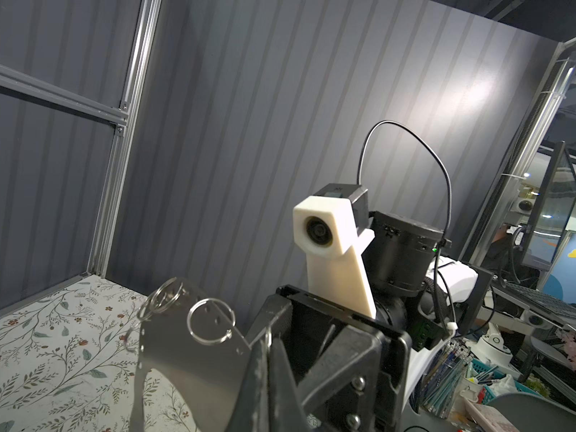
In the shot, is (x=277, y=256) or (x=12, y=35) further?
(x=277, y=256)

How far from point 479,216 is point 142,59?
992mm

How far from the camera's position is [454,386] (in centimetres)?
70.7

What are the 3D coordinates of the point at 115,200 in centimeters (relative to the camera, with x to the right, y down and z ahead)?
(-53.7, -4.4, 70.2)

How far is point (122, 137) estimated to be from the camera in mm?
662

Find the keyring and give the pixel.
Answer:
[191, 333]

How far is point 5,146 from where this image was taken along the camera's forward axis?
408 millimetres

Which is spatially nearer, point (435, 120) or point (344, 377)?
point (344, 377)

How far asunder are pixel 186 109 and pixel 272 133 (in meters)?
0.26

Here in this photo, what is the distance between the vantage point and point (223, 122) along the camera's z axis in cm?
67.4

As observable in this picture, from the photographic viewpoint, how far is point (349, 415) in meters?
0.14

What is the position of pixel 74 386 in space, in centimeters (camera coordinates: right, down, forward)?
(-38.7, 28.8, 40.2)

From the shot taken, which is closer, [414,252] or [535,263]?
[414,252]

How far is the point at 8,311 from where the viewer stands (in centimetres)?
47.3

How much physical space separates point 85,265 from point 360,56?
3.204 feet

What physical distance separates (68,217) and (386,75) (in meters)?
0.90

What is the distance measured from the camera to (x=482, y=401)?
2.615 feet

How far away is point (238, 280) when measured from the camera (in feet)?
2.42
